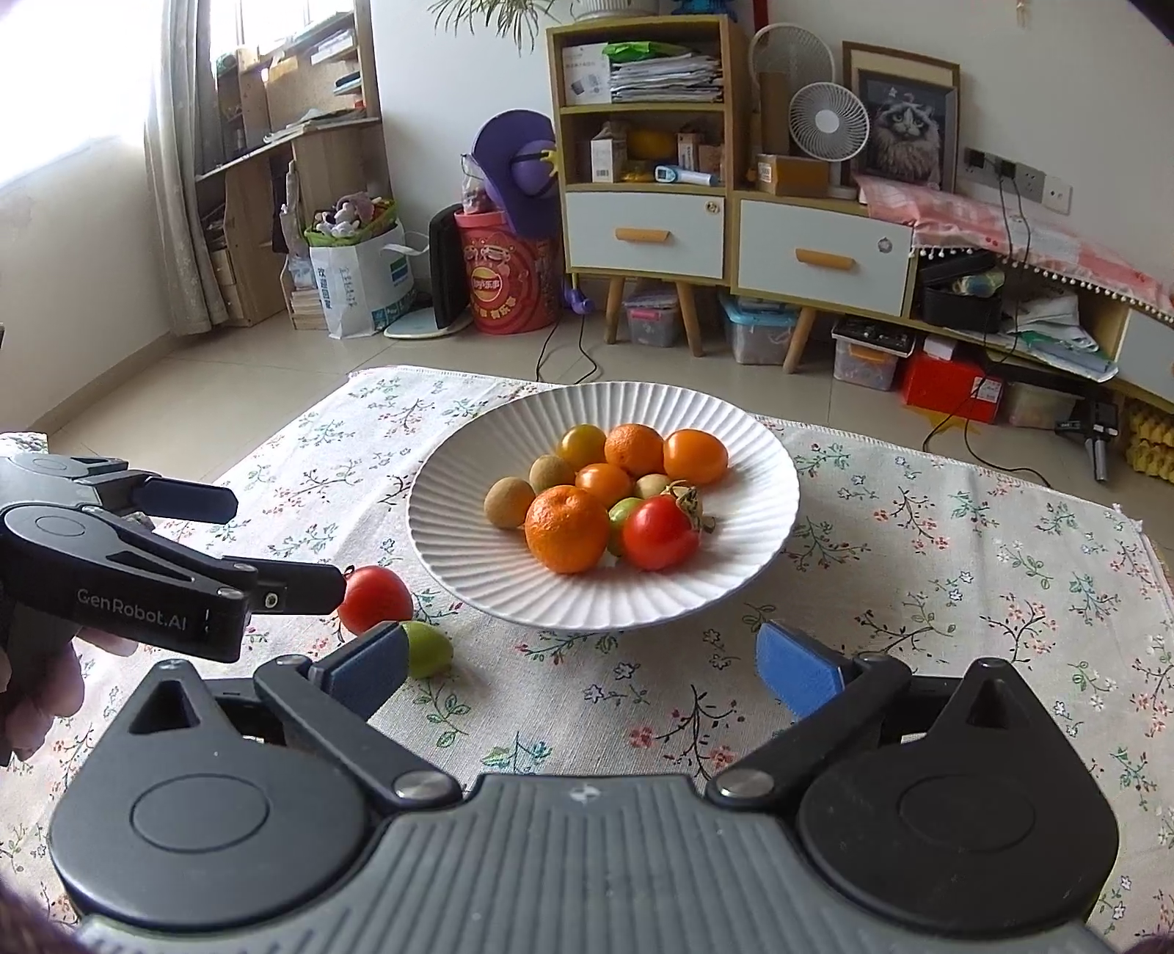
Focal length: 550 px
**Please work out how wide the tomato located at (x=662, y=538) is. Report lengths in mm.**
35

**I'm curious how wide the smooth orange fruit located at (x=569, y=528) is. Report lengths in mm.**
41

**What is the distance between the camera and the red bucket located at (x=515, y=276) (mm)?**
1326

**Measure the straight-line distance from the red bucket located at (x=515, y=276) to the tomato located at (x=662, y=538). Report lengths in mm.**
1251

